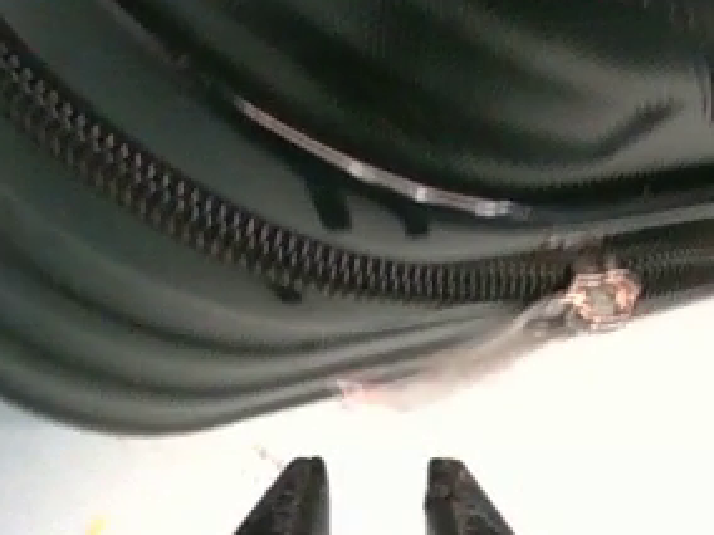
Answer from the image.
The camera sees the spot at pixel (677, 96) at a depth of 113 mm.
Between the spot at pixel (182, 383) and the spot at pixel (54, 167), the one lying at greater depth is the spot at pixel (182, 383).
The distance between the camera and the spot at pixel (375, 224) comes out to 122 mm.
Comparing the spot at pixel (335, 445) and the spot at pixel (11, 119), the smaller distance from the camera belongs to the spot at pixel (11, 119).
